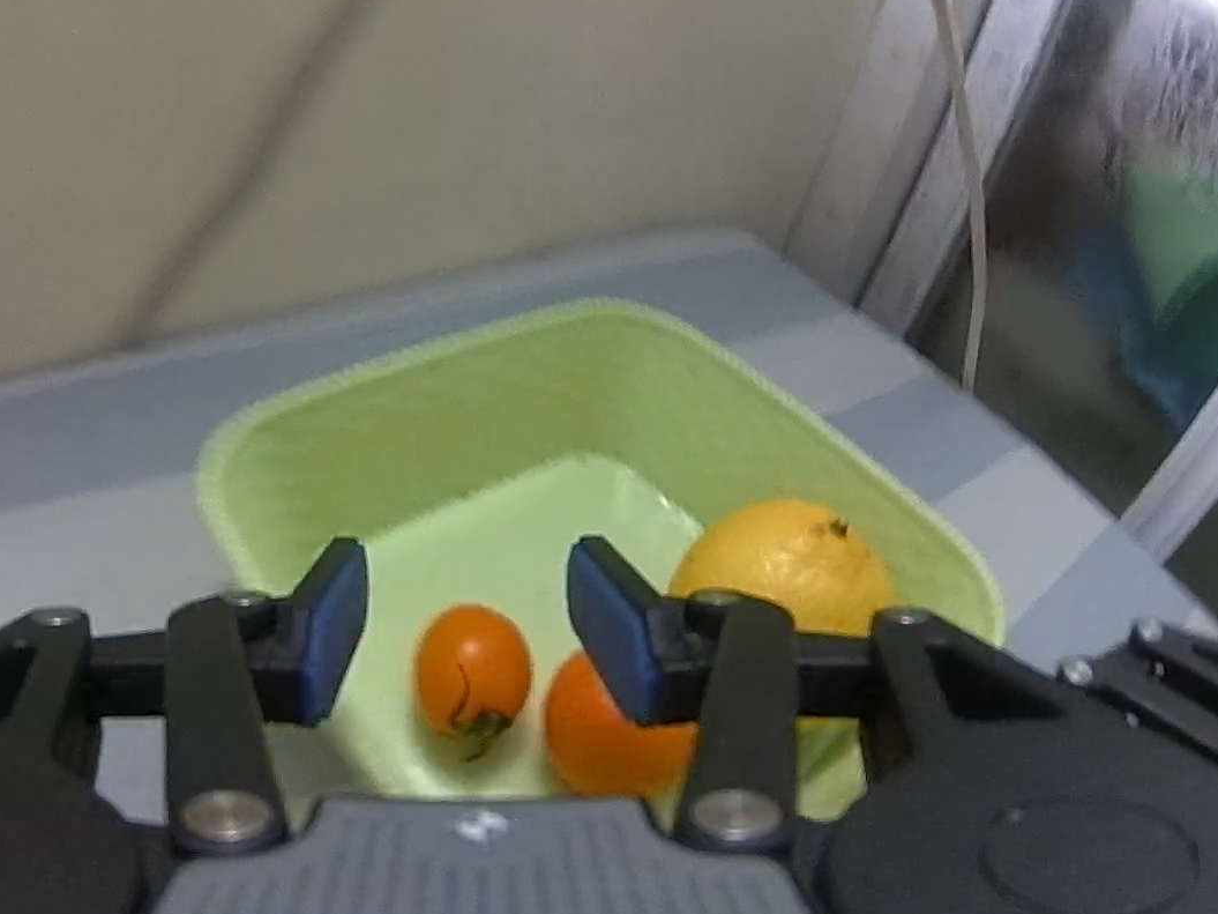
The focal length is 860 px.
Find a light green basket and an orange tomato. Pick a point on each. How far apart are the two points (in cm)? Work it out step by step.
Light green basket: pixel (415, 420), depth ≈ 24.7 cm
Orange tomato: pixel (472, 668), depth ≈ 19.2 cm
Offset across the image ≈ 5.7 cm
Depth offset = 24.7 − 19.2 = 5.5 cm
Total distance = √(offset across the image² + depth offset²) = √(5.7² + 5.5²) = 7.9 cm
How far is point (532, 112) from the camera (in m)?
0.354
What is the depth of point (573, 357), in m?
0.277
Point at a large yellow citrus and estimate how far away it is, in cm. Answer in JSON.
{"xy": [790, 564], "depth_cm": 19.5}
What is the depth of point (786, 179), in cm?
49.7
